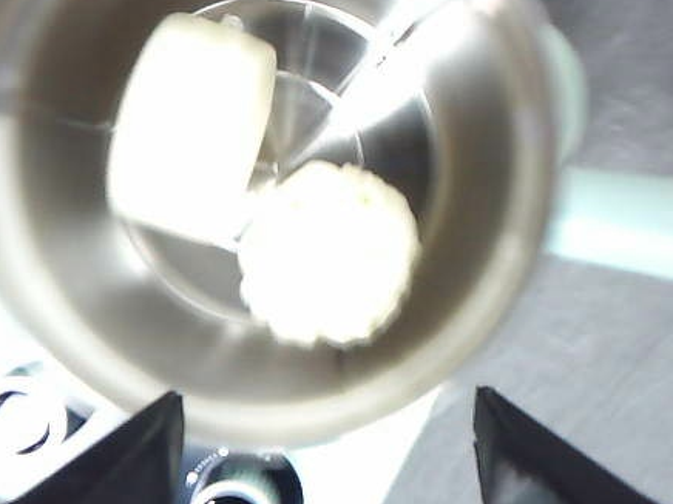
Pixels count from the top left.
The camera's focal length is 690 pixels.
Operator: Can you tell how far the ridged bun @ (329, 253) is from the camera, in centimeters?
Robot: around 19.6 centimetres
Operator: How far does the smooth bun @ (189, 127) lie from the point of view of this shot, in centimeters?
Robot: around 18.5 centimetres
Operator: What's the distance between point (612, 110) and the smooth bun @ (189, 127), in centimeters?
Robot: around 21.0 centimetres
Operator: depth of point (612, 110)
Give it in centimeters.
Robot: around 31.5 centimetres
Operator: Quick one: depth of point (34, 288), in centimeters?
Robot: around 18.2 centimetres
